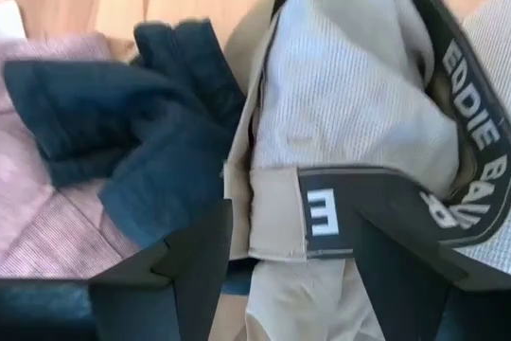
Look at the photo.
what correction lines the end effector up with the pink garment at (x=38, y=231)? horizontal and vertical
Left: 15.1 cm, down: 4.7 cm.
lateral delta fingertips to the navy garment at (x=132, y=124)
Left: 10.0 cm.
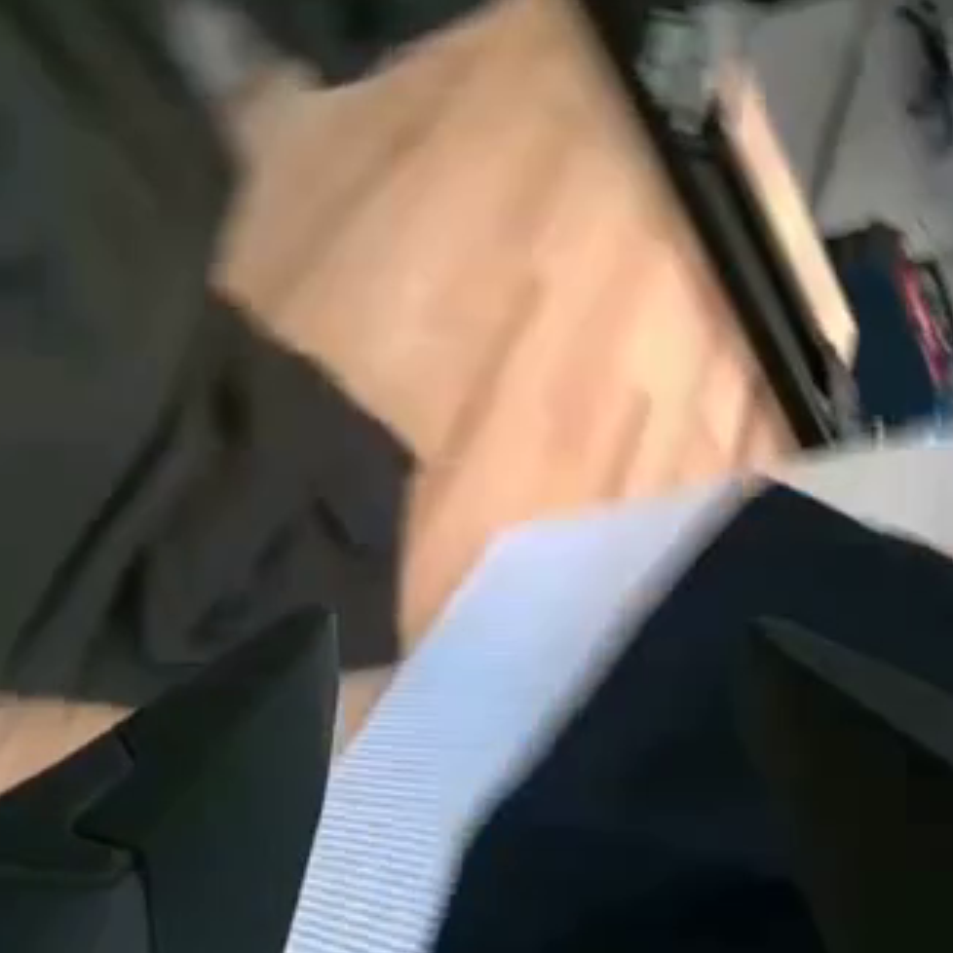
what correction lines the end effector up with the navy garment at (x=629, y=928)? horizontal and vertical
Right: 3.4 cm, down: 11.0 cm.
